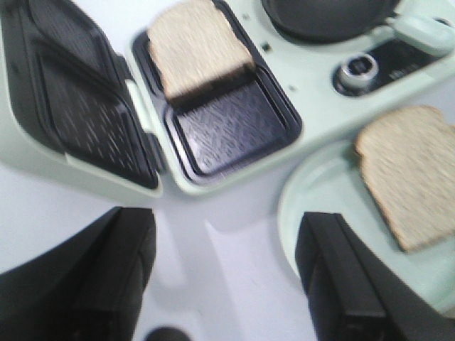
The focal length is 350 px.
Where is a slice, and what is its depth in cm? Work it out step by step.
Position in the image: (405, 148)
Edge pixels: (392, 111), (442, 237)
Size in pixels = sqrt((442 - 392)^2 + (237 - 111)^2) = 136 px
Real size: about 13.3 cm
Depth = focal length * real size / size in pixels = 350 * 13.3 / 136 = 34.2 cm
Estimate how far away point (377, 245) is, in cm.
35.7
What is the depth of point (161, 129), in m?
0.396
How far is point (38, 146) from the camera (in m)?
0.204
